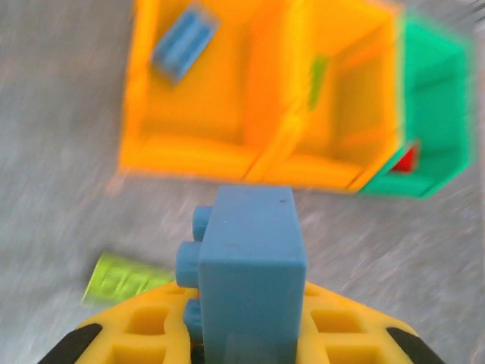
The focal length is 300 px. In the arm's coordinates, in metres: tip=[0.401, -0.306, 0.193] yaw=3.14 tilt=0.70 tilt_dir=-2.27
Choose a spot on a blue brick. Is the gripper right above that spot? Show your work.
Blue brick: at (251, 254)
Going straight down, the gripper lands at: (144, 237)
Error right in the picture ~ -0.019 m, after correcting for the viewing angle (in raw pixels, the point is right of the landing spot)
Error up in the picture ~ 0.019 m, after correcting for the viewing angle (in raw pixels, the point is below the landing spot)
Picture right, in the arm's axes = (cos(yaw), sin(yaw)) = (cos(3.14), sin(3.14)) = (-1.000, 0.002)
Picture up, in the arm's axes = (-sin(yaw), cos(yaw)) = (-0.002, -1.000)
Move = error right * picture right + error up * picture up = -0.019 * (-1.000, 0.002) + 0.019 * (-0.002, -1.000) = (0.019, -0.019) m
Goal = tip + move = (0.401, -0.306) + (0.019, -0.019) = (0.420, -0.325) m
Distance to move = sqrt(0.019**2 + (-0.019)**2) = 0.027 m
Lined up (within 0.02 m)? 0.027 >= 0.02, so no
